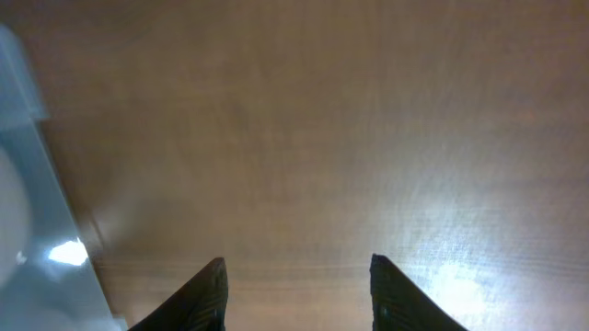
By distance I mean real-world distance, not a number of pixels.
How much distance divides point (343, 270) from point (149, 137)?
0.193m

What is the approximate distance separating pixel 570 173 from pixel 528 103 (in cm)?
6.2

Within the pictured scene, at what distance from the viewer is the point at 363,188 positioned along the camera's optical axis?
0.230m

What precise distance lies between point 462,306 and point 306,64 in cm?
23.7

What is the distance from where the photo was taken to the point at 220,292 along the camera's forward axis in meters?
0.087

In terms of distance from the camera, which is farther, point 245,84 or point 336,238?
point 336,238

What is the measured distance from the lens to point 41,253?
26.5 cm

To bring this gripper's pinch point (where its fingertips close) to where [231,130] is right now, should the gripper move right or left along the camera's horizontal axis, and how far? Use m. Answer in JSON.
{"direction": "left", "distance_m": 0.046}

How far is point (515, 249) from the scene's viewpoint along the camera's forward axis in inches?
9.12

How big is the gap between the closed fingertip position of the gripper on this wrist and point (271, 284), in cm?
18.5

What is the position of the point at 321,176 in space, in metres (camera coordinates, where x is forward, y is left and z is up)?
(0.230, -0.023, -0.010)

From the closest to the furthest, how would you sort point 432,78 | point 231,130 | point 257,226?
point 432,78 < point 231,130 < point 257,226

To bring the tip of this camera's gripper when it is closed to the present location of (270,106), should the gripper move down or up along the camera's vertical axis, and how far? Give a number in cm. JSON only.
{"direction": "up", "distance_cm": 7.7}

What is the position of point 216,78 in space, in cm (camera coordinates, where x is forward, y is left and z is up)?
(21.7, 5.5, 6.2)

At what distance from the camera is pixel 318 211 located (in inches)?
9.41

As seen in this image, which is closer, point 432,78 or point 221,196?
point 432,78

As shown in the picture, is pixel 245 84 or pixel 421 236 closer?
pixel 245 84

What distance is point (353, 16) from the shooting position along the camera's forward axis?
0.196 meters

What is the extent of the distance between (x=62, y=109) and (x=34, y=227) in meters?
0.106

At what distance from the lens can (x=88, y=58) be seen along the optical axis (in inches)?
8.74

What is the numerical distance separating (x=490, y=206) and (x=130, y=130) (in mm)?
284

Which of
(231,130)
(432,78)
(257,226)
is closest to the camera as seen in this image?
(432,78)

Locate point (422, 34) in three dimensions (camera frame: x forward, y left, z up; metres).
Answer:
(0.195, -0.086, 0.086)

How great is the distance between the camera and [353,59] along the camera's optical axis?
0.204 m

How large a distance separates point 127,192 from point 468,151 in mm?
272

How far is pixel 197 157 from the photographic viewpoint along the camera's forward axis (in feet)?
0.775

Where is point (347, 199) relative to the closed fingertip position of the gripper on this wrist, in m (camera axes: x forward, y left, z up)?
(0.139, -0.044, 0.008)
